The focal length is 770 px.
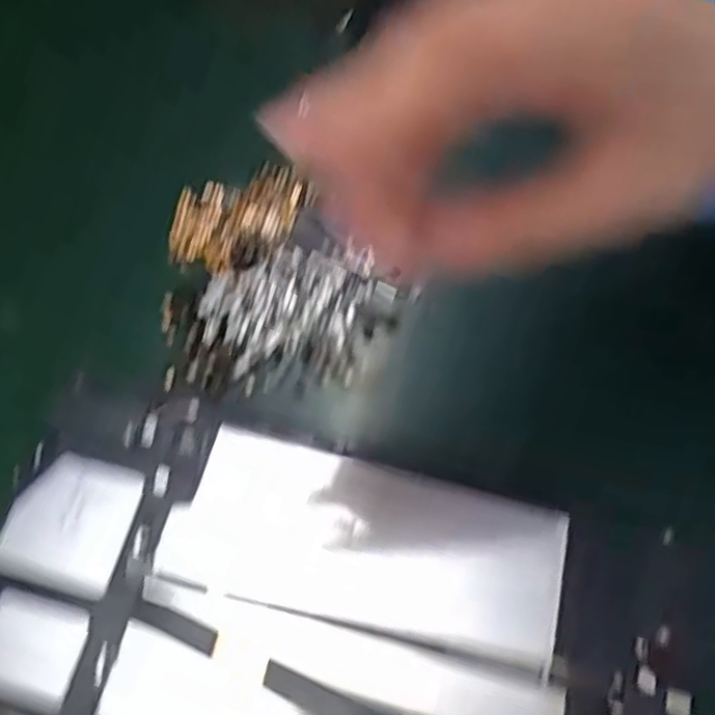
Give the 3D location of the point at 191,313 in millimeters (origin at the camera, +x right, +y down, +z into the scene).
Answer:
(-75, -18, 340)

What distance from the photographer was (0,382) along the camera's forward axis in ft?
1.041

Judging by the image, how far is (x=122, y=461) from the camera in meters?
0.272

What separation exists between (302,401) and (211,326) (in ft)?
0.186

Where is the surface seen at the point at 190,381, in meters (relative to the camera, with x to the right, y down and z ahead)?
(-0.071, 0.011, 0.320)

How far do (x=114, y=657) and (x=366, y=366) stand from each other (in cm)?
15.5

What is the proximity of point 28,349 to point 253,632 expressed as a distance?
16.4 cm

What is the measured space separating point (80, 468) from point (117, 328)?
8.1cm

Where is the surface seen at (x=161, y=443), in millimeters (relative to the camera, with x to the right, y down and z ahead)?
(-73, 33, 278)

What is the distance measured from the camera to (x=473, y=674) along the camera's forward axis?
250 millimetres

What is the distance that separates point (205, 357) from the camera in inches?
12.90

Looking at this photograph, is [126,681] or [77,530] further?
[77,530]

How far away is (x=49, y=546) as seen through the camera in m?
0.252

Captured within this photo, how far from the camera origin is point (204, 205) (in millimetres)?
371

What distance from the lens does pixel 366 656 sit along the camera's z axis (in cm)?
25.1

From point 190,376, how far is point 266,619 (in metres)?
0.115

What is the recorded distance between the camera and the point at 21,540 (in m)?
0.253

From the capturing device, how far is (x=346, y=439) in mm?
313

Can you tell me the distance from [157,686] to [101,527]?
2.33 inches
